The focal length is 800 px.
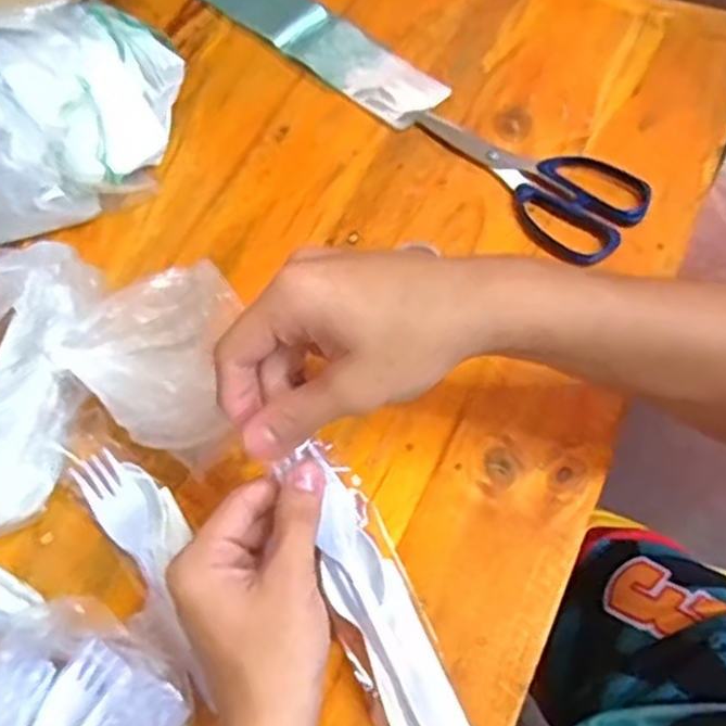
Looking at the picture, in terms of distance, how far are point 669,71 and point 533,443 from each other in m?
0.323

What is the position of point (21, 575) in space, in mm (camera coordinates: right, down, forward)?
(-185, 115, 430)

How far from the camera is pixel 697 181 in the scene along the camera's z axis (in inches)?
21.64

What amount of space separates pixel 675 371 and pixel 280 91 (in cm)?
37.4

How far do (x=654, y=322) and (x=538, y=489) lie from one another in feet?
0.448

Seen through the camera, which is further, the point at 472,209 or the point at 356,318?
the point at 472,209

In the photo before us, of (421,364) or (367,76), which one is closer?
(421,364)

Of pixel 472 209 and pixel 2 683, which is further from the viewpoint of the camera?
pixel 472 209

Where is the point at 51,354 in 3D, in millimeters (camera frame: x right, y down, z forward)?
(-172, -5, 441)

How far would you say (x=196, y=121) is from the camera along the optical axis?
0.594 meters

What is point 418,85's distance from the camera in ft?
1.946

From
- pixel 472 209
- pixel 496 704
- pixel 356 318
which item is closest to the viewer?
pixel 356 318

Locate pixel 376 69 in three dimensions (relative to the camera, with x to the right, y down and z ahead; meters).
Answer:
(0.009, -0.216, 0.599)

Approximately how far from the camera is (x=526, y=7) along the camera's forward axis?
0.627m

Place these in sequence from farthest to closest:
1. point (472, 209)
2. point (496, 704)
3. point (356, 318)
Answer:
point (472, 209), point (496, 704), point (356, 318)

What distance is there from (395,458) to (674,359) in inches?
6.74

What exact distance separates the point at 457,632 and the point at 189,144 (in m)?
0.383

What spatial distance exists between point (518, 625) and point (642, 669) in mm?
161

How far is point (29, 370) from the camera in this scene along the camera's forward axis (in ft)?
1.435

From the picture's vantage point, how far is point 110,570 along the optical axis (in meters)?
0.440

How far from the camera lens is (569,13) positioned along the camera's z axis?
0.624 m

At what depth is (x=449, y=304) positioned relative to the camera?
13.27 inches

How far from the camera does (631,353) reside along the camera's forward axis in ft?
1.138
